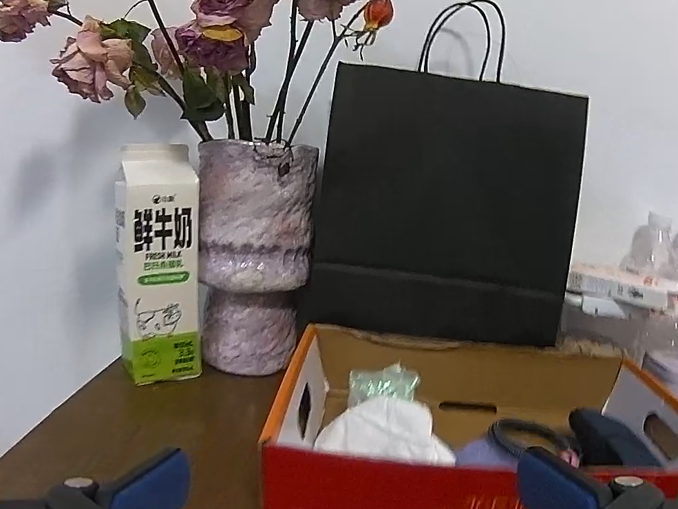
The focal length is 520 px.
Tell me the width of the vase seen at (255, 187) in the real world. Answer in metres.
Close to 0.110 m.
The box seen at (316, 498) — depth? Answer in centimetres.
About 28.0 cm from the camera.
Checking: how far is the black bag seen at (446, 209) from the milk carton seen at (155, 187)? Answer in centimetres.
My estimate is 27.6 cm.
